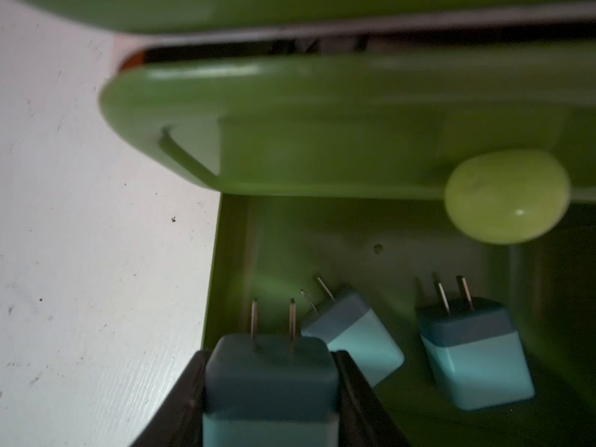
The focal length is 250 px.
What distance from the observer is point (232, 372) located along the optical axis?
63mm

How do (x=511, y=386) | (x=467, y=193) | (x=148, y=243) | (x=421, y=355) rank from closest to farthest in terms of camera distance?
1. (x=467, y=193)
2. (x=511, y=386)
3. (x=421, y=355)
4. (x=148, y=243)

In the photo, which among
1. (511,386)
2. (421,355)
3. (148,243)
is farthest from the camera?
(148,243)

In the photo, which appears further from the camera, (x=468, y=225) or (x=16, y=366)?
(x=16, y=366)

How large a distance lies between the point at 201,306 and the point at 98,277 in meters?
0.088

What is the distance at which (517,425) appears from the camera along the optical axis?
0.154 meters

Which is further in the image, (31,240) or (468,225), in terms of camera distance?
(31,240)

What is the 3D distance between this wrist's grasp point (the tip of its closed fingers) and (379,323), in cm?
7.5

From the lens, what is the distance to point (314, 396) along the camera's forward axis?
0.063m

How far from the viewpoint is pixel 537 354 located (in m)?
0.158

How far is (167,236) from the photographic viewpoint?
0.187 m

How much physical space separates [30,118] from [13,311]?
0.159m

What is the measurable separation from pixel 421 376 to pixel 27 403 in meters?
0.287

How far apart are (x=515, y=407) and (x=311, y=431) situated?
159 mm

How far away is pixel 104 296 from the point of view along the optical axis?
0.602 feet

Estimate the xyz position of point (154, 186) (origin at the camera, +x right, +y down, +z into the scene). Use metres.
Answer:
(-0.117, -0.028, 0.194)

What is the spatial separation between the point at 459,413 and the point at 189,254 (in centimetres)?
19.8

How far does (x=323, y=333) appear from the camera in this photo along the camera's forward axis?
0.481ft

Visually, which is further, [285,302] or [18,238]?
[18,238]

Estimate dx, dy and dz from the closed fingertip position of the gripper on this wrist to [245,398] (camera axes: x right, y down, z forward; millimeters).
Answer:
(-6, -10, -33)

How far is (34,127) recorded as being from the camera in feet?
0.677

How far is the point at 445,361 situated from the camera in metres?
0.140

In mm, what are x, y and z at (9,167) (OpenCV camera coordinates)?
(-258, -47, 203)

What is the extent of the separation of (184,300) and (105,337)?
68 mm

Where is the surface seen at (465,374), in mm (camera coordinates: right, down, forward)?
(87, 74, 138)

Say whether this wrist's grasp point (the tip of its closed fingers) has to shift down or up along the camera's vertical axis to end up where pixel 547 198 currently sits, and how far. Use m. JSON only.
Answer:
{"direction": "up", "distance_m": 0.056}

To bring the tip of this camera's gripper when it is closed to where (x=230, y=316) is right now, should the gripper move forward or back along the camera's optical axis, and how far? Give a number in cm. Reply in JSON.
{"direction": "forward", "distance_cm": 6.6}
